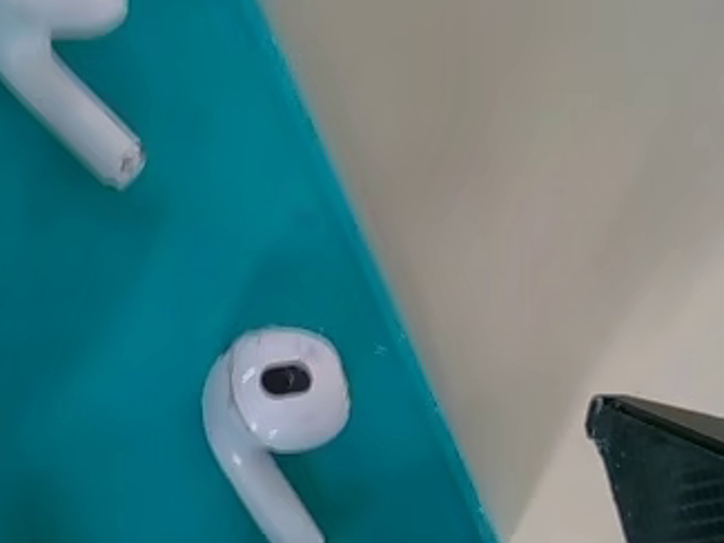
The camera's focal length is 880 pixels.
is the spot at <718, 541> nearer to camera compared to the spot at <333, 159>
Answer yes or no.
yes
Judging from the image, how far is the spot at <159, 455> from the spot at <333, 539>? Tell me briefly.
Around 31 mm.
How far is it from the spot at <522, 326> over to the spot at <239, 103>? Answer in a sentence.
I'd say 56 mm.
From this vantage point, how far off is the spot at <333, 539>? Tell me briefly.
About 138 mm from the camera.
